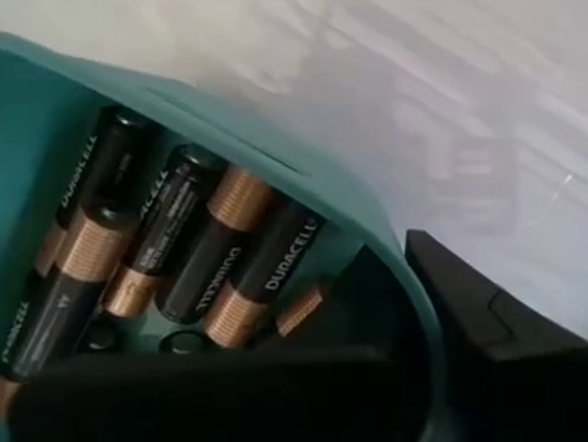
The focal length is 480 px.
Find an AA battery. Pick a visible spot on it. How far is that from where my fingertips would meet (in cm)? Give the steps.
Where the fingertips would meet: pixel (400, 256), depth ≈ 10.9 cm
AA battery: pixel (201, 268), depth ≈ 12.1 cm
Forward = object depth - fingertip depth = 12.1 - 10.9 = 1.2 cm
Right of the fingertips ≈ -5.0 cm
Down from the fingertips ≈ 0.5 cm
Straight-line distance = √(forward² + right² + down²) = √(1.2² + (-5.0)² + 0.5²) = 5.2 cm
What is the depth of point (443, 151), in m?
0.146
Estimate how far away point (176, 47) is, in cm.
13.9
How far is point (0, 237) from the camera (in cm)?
11.5
